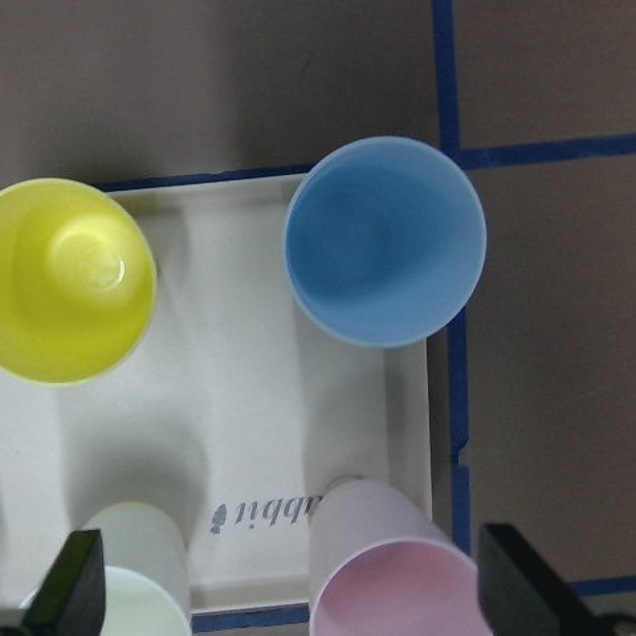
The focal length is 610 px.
How far must you still advance to be level with the cup near column 384, row 231? I need it in cm.
Answer: 15.7 centimeters
left/right + up/down from the gripper's centerline to the cup near column 384, row 231
I need it in cm.
Answer: right by 5.9 centimeters, up by 8.5 centimeters
